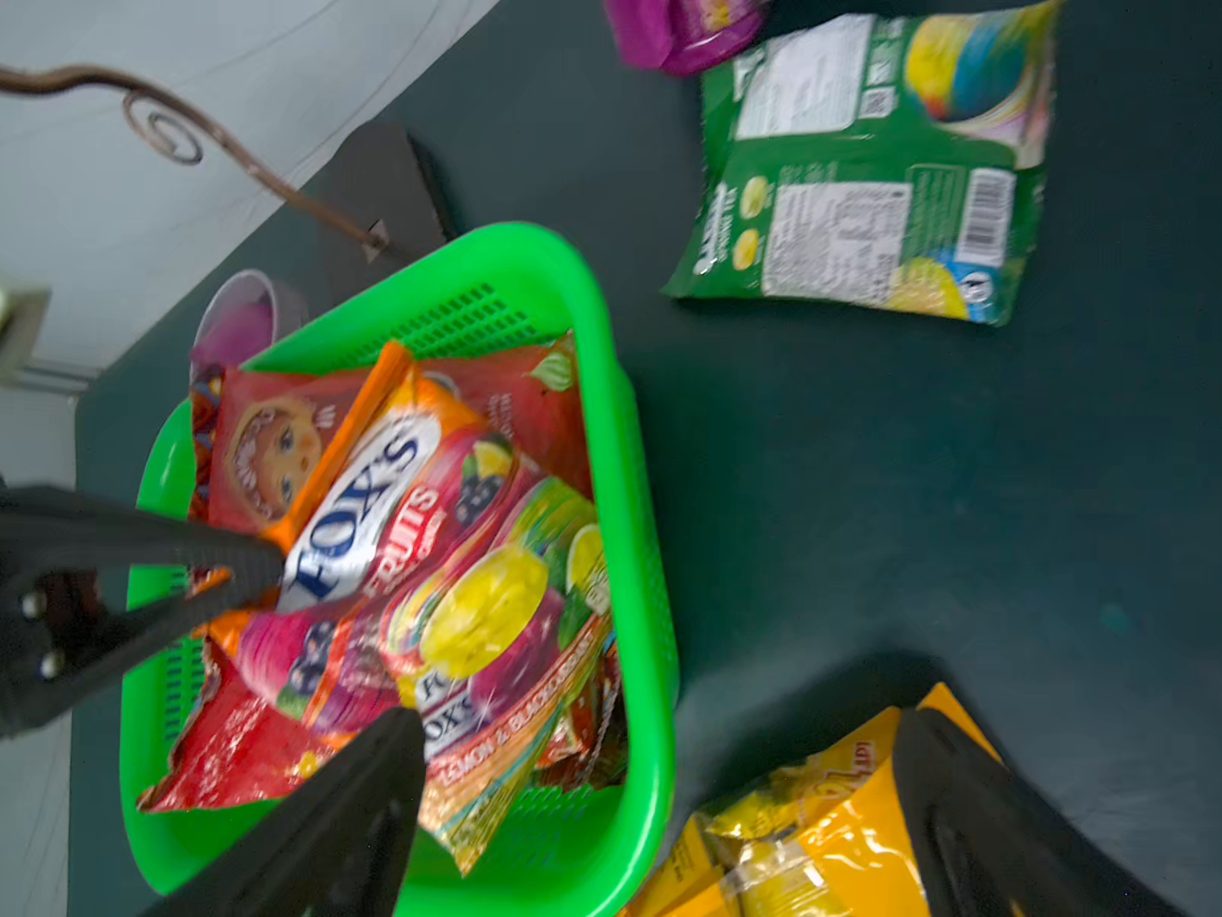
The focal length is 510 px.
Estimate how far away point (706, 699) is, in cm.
26.0
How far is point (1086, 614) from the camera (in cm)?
20.1
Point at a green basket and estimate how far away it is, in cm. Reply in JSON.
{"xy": [504, 288], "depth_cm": 25.8}
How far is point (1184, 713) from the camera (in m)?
0.185
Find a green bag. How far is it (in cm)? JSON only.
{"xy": [875, 125], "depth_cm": 23.6}
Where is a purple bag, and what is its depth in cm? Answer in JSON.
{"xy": [677, 36], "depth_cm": 28.7}
